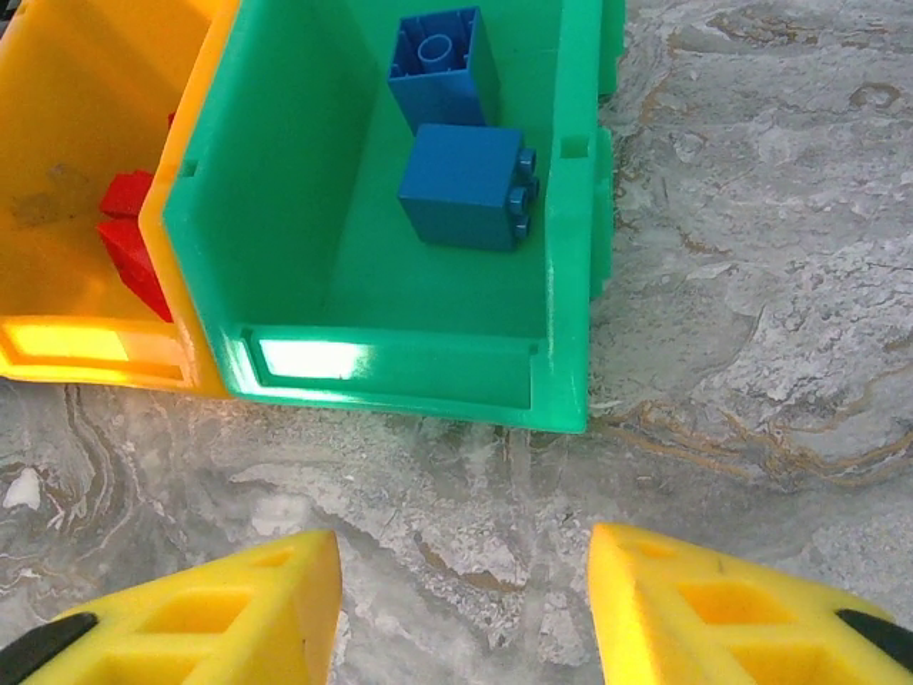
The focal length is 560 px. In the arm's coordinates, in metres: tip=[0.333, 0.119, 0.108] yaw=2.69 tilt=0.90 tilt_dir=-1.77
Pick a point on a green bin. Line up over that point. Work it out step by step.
Green bin: pixel (415, 364)
Going straight down, the gripper lands at: (553, 568)
Error right in the picture ~ -0.029 m
Error up in the picture ~ 0.055 m
Picture right, in the arm's axes = (cos(yaw), sin(yaw)) = (cos(2.69), sin(2.69)) = (-0.900, 0.436)
Picture up, in the arm's axes = (-sin(yaw), cos(yaw)) = (-0.436, -0.900)
Move = error right * picture right + error up * picture up = -0.029 * (-0.900, 0.436) + 0.055 * (-0.436, -0.900) = (0.002, -0.062) m
Goal = tip + move = (0.333, 0.119) + (0.002, -0.062) = (0.335, 0.057) m
Length of the move = sqrt(0.002**2 + (-0.062)**2) = 0.062 m
Lined up before the move (within 0.02 m)? 0.062 >= 0.02, so no
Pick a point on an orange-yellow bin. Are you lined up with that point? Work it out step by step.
Orange-yellow bin: pixel (72, 159)
Going straight down, the gripper lands at: (553, 568)
Error right in the picture ~ -0.191 m
Error up in the picture ~ 0.171 m
Picture right, in the arm's axes = (cos(yaw), sin(yaw)) = (cos(2.69), sin(2.69)) = (-0.900, 0.436)
Picture up, in the arm's axes = (-sin(yaw), cos(yaw)) = (-0.436, -0.900)
Move = error right * picture right + error up * picture up = -0.191 * (-0.900, 0.436) + 0.171 * (-0.436, -0.900) = (0.097, -0.237) m
Goal = tip + move = (0.333, 0.119) + (0.097, -0.237) = (0.430, -0.118) m
Length of the move = sqrt(0.097**2 + (-0.237)**2) = 0.256 m
Lined up (within 0.02 m)? 0.256 >= 0.02, so no
